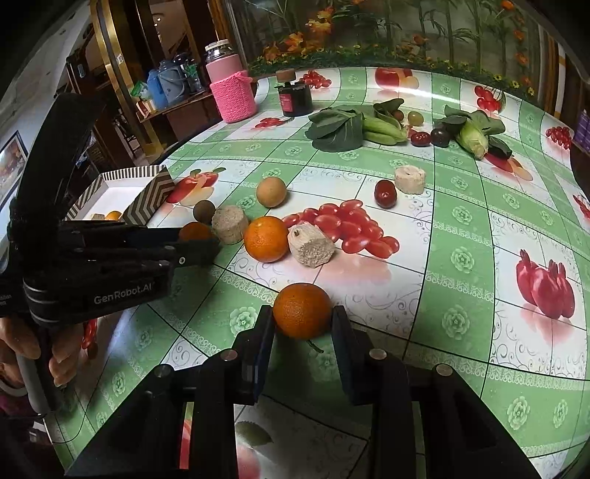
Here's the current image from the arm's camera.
1. Ignore everything else; how wide is the orange at (302,310)? Answer in m. Leave out the unit.
0.029
2. how far away is the orange at (302,310) from the camera in this shot
Answer in m. Leave out the unit.
0.105
